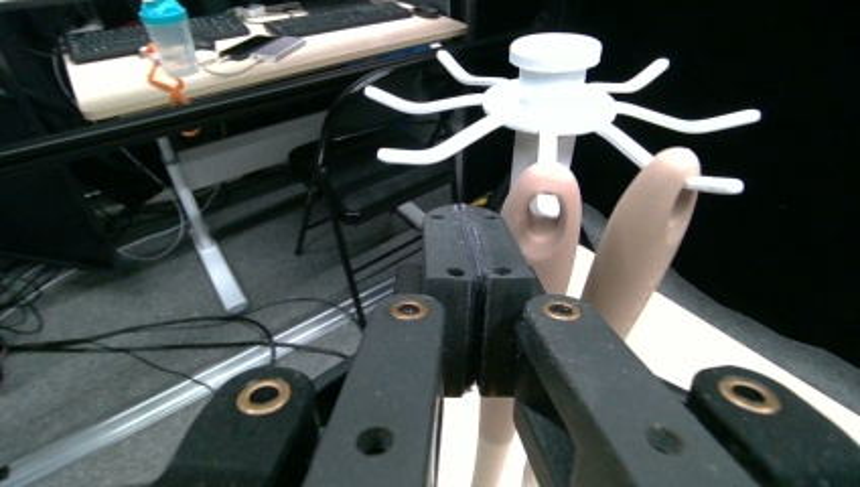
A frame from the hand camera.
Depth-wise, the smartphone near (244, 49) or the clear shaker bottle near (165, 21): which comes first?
The clear shaker bottle
